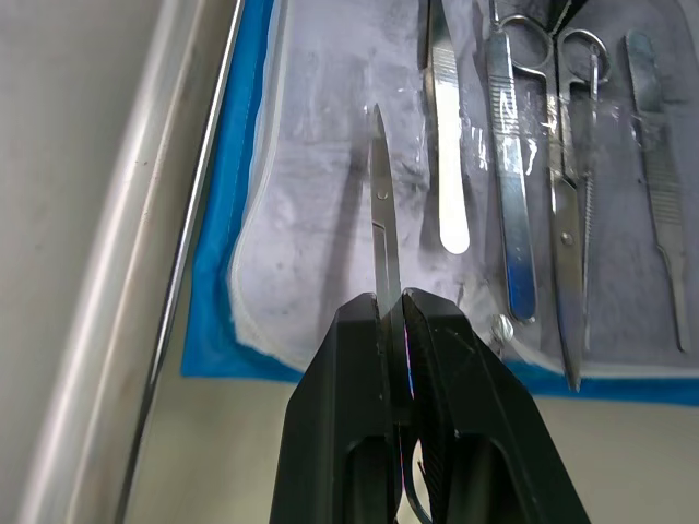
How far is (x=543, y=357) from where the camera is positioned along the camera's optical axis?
0.465ft

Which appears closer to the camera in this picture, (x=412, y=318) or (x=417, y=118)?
(x=412, y=318)

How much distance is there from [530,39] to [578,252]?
0.283 feet

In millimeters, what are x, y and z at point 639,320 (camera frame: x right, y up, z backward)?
(102, -20, -150)

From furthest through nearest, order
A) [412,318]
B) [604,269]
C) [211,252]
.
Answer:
[604,269] > [211,252] > [412,318]

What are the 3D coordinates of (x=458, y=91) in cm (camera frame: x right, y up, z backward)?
(3.9, 6.2, -15.6)

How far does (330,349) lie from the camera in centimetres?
7.5

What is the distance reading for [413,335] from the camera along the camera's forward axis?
84 millimetres

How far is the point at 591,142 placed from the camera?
16.3 centimetres

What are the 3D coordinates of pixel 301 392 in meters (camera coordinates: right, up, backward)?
(-0.008, -0.021, -0.070)

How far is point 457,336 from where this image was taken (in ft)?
0.244

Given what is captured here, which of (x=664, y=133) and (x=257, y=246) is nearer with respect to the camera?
(x=257, y=246)

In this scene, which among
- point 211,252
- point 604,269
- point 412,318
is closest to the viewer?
point 412,318

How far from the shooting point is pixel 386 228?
0.111 metres

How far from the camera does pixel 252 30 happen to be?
0.145 metres

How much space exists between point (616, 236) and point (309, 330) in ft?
0.380

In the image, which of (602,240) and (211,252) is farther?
(602,240)

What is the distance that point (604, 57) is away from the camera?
0.171 metres

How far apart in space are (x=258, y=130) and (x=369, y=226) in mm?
48

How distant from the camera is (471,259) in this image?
14.6 centimetres

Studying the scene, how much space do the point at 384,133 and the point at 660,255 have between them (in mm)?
111

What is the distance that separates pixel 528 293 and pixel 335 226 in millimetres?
67

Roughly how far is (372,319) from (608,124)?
14.4cm
